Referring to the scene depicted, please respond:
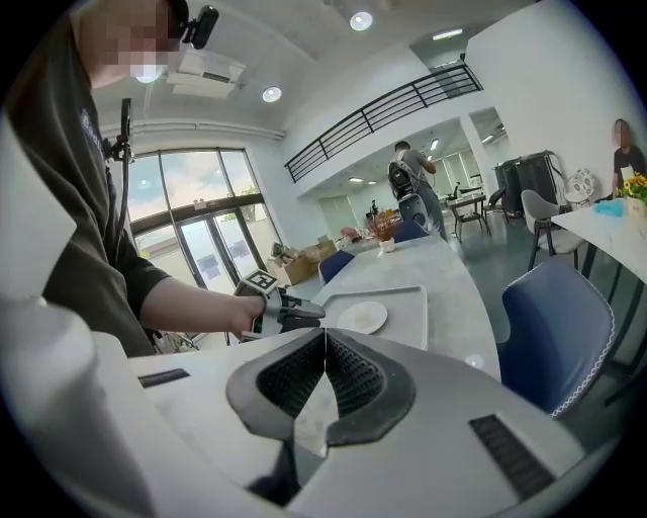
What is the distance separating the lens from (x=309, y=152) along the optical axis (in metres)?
4.220

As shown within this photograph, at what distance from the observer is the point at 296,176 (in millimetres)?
4882

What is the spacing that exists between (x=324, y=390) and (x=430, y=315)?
0.320 m

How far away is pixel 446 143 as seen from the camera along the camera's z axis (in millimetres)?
3349

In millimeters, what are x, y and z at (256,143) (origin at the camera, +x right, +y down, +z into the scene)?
(-2217, -3551, 4001)

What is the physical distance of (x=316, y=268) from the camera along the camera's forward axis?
13.263ft

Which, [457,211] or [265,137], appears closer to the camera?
[457,211]

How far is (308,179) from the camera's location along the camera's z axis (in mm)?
4688

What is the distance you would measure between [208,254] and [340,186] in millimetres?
5114

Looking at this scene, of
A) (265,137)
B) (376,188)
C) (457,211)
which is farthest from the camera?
(376,188)

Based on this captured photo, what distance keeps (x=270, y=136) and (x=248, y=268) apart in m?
4.377

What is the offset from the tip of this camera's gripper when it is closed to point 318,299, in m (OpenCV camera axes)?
(-0.026, 0.165, 0.611)

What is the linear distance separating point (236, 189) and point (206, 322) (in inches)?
182.22

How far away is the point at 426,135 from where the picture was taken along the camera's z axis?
9.228ft

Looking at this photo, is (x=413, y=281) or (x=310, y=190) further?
(x=310, y=190)

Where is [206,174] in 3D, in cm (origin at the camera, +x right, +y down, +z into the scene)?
(-306.2, -205.9, 308.4)

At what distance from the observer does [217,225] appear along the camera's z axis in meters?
3.230

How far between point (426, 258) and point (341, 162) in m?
4.208

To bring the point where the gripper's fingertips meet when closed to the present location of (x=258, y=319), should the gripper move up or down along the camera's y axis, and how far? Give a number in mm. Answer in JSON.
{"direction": "down", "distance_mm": 64}

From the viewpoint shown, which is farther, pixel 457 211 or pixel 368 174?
pixel 368 174

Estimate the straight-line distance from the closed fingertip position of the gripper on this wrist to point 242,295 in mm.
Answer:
242

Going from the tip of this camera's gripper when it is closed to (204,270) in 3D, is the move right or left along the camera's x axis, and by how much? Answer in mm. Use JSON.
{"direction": "left", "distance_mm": 2660}

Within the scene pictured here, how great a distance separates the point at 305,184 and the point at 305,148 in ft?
3.843

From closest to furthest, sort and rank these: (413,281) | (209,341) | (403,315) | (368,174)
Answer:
(403,315) → (413,281) → (209,341) → (368,174)

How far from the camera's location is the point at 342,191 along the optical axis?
665.8 centimetres

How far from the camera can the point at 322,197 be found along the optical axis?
615.8cm

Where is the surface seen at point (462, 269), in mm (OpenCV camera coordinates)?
(489, 54, 440)
